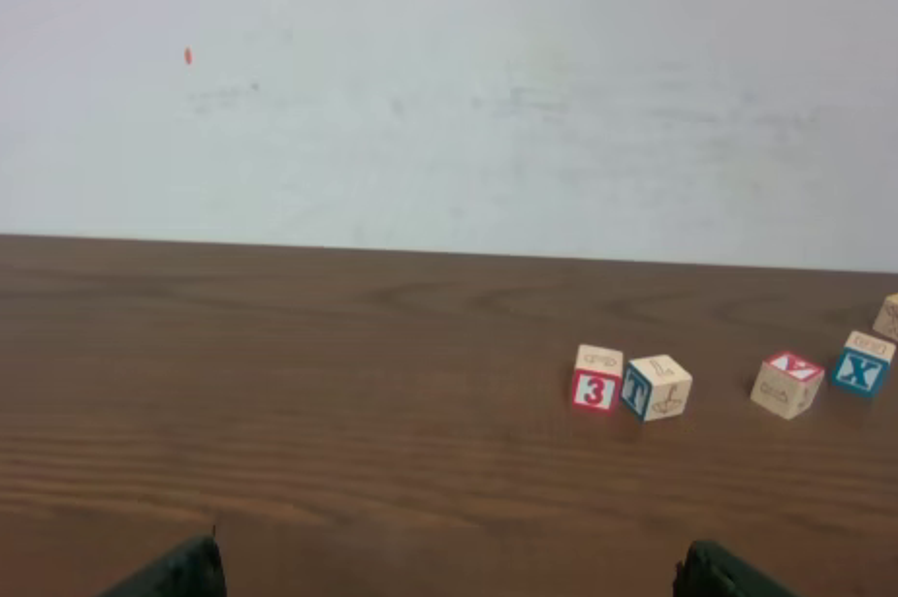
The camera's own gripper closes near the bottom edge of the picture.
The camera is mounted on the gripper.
Question: distance from camera to the blue block at (860, 375)?
Answer: Approx. 17.0 inches

Question: Is the blue block at (860, 375) on the gripper's right or left side?
Answer: Right

